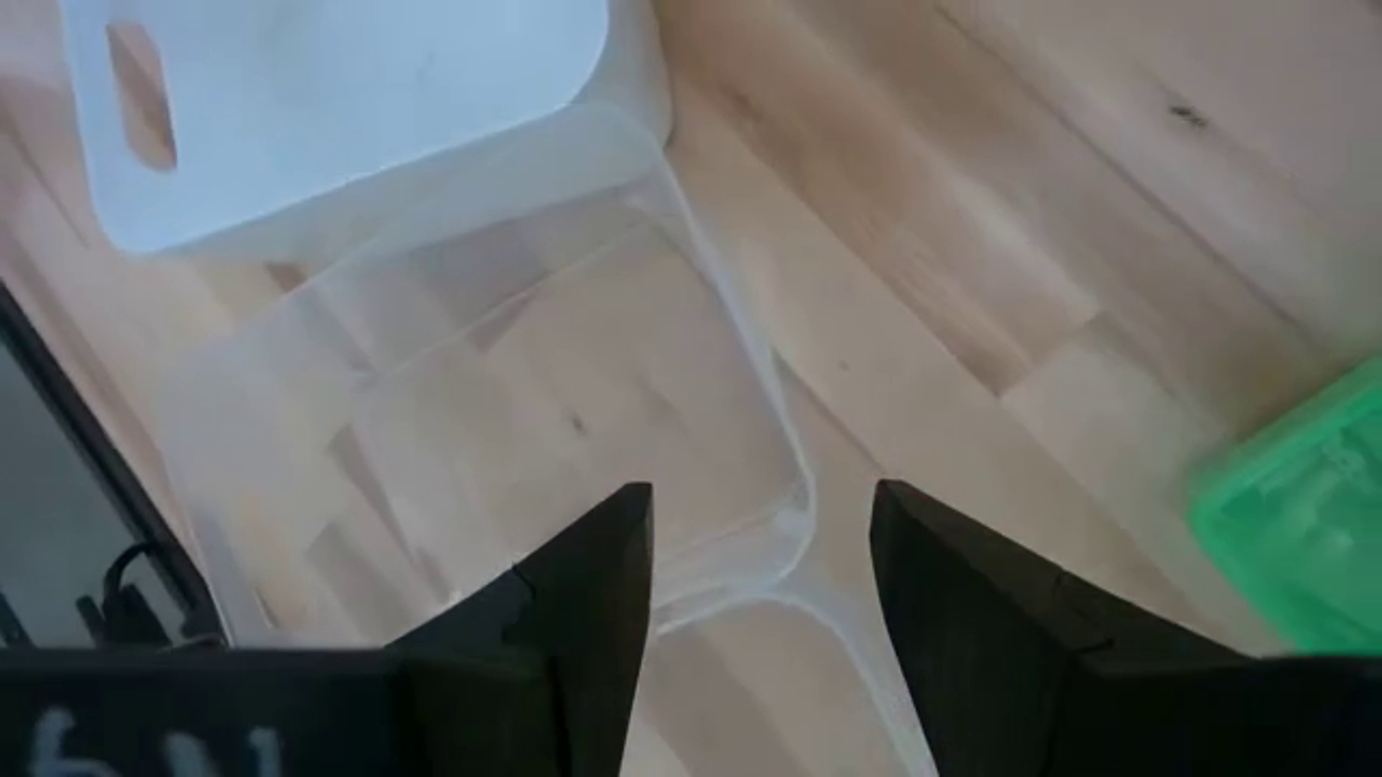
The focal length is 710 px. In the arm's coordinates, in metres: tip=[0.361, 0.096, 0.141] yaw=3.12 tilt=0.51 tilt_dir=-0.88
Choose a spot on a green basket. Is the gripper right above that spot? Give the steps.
Green basket: pixel (1288, 499)
Spot straight below the gripper: (878, 455)
Offset right in the image ≈ 0.121 m
Offset up in the image ≈ -0.011 m
Image right, in the arm's axes = (cos(yaw), sin(yaw)) = (cos(3.12), sin(3.12)) = (-1.000, 0.022)
Image up, in the arm's axes = (-sin(yaw), cos(yaw)) = (-0.022, -1.000)
Move = offset right × image right + offset up × image up = 0.121 × (-1.000, 0.022) + (-0.011) × (-0.022, -1.000) = (-0.121, 0.014) m
New position = tip + move = (0.361, 0.096) + (-0.121, 0.014) = (0.240, 0.110) m
Distance to move = √((-0.121)² + 0.014²) = 0.122 m
Lined up (within 0.02 m)? 0.122 ≥ 0.02, so no
